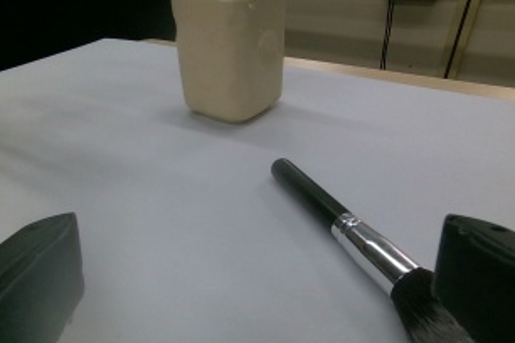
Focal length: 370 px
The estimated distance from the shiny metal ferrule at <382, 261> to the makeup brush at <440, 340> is 43 millimeters.
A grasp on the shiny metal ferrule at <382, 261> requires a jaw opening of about 18 millimeters.
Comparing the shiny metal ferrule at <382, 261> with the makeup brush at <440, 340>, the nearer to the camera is the makeup brush.
